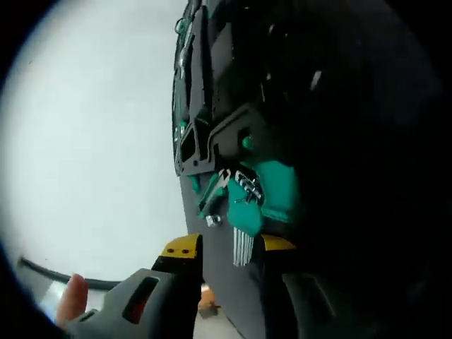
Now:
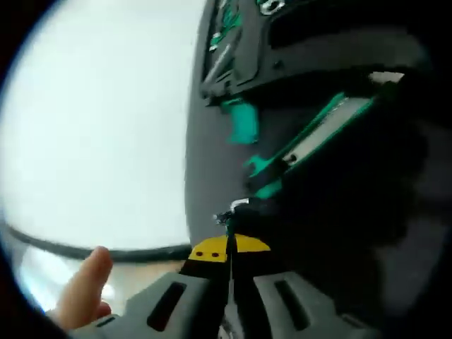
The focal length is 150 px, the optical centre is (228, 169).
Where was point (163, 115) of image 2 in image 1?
[161, 173]
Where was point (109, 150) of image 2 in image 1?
[126, 201]
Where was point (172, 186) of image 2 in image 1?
[176, 222]
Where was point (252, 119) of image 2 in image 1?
[195, 181]
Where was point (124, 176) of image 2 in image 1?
[139, 219]
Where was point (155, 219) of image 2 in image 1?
hidden
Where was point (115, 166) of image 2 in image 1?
[132, 212]
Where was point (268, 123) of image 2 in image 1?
[201, 183]
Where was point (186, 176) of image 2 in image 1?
[185, 214]
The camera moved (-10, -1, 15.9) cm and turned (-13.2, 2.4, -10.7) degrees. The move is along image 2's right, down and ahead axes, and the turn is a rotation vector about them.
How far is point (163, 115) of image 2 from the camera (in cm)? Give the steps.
In image 1: (161, 173)
Lens distortion: too large to triangulate
Estimated depth ≈ 40.1 cm
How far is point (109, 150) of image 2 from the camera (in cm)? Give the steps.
In image 1: (126, 201)
Lens distortion: too large to triangulate
Estimated depth ≈ 34.4 cm
